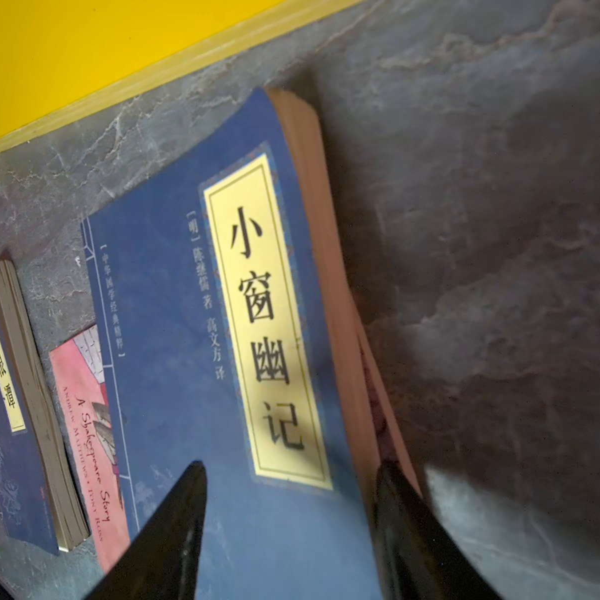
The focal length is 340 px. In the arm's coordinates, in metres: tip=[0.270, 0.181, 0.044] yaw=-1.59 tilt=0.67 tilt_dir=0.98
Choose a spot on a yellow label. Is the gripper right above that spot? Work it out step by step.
Yellow label: pixel (286, 436)
Where the gripper would land: (296, 468)
Gap right in the picture ≈ -0.003 m
Gap up in the picture ≈ 0.009 m
Picture right, in the arm's axes = (cos(yaw), sin(yaw)) = (cos(-1.59), sin(-1.59)) = (-0.019, -1.000)
Picture up, in the arm's axes = (-sin(yaw), cos(yaw)) = (1.000, -0.019)
Move = gap right × picture right + gap up × picture up = -0.003 × (-0.019, -1.000) + 0.009 × (1.000, -0.019) = (0.009, 0.003) m
Goal = tip + move = (0.270, 0.181) + (0.009, 0.003) = (0.279, 0.184) m
Length of the move = √(0.009² + 0.003²) = 0.009 m
Lined up (within 0.02 m)? 0.009 < 0.02, so yes
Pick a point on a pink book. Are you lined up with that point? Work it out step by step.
Pink book: pixel (76, 357)
Where the gripper would land: (296, 468)
Gap right in the picture ≈ -0.153 m
Gap up in the picture ≈ 0.003 m
Picture right, in the arm's axes = (cos(yaw), sin(yaw)) = (cos(-1.59), sin(-1.59)) = (-0.019, -1.000)
Picture up, in the arm's axes = (-sin(yaw), cos(yaw)) = (1.000, -0.019)
Move = gap right × picture right + gap up × picture up = -0.153 × (-0.019, -1.000) + 0.003 × (1.000, -0.019) = (0.006, 0.153) m
Goal = tip + move = (0.270, 0.181) + (0.006, 0.153) = (0.276, 0.334) m
Length of the move = √(0.006² + 0.153²) = 0.153 m
Lined up (within 0.02 m)? 0.153 ≥ 0.02, so no
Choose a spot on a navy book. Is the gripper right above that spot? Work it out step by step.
Navy book: pixel (6, 430)
Where the gripper would land: (296, 468)
Gap right in the picture ≈ -0.250 m
Gap up in the picture ≈ -0.063 m, after correcting for the viewing angle (in raw pixels, the point is above the landing spot)
Picture right, in the arm's axes = (cos(yaw), sin(yaw)) = (cos(-1.59), sin(-1.59)) = (-0.019, -1.000)
Picture up, in the arm's axes = (-sin(yaw), cos(yaw)) = (1.000, -0.019)
Move = gap right × picture right + gap up × picture up = -0.250 × (-0.019, -1.000) + (-0.063) × (1.000, -0.019) = (-0.058, 0.251) m
Goal = tip + move = (0.270, 0.181) + (-0.058, 0.251) = (0.212, 0.432) m
Length of the move = √((-0.058)² + 0.251²) = 0.258 m
Lined up (within 0.02 m)? 0.258 ≥ 0.02, so no
